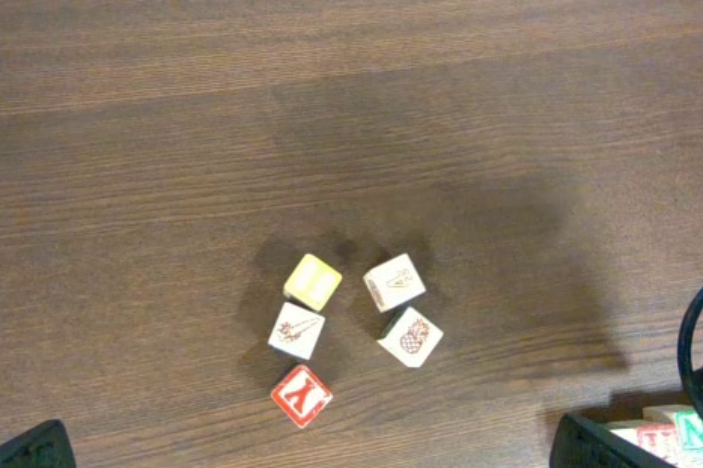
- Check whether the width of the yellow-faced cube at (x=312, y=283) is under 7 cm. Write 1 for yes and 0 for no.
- 1
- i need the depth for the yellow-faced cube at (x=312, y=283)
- Around 33.7 cm.
